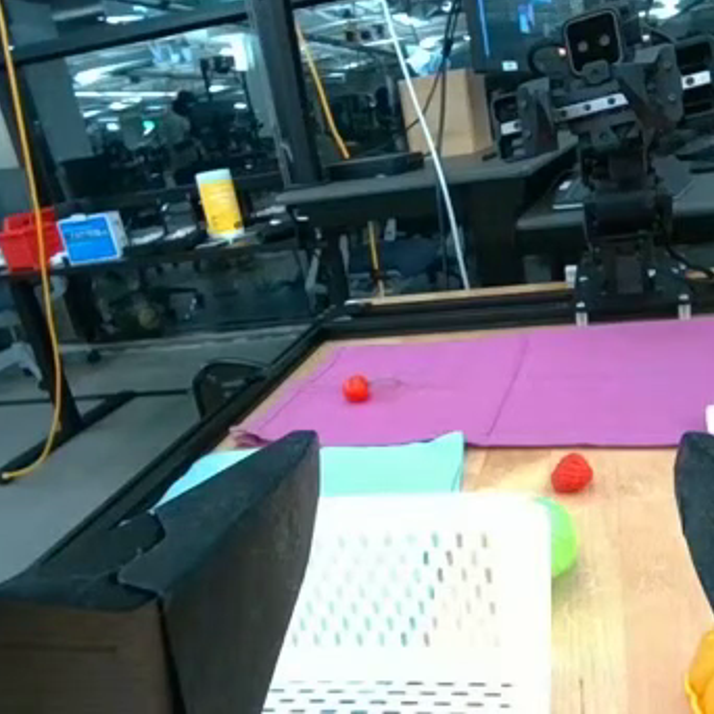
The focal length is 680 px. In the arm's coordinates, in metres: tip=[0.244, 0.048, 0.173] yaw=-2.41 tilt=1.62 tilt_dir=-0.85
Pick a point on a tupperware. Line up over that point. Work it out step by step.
Tupperware: at (416, 591)
Where the gripper would land: below the image
Error right in the image ≈ -0.041 m
Error up in the image ≈ 0.163 m
Image right, in the arm's axes = (cos(yaw), sin(yaw)) = (cos(-2.41), sin(-2.41)) = (-0.744, -0.668)
Image up, in the arm's axes = (-sin(yaw), cos(yaw)) = (0.668, -0.744)
Move = error right · image right + error up · image up = -0.041 · (-0.744, -0.668) + 0.163 · (0.668, -0.744) = (0.139, -0.094) m
Goal = tip + move = (0.244, 0.048) + (0.139, -0.094) = (0.383, -0.046) m
Length of the move = √(0.139² + (-0.094)²) = 0.168 m
Lined up to begin with (within 0.02 m)? 0.168 ≥ 0.02, so no
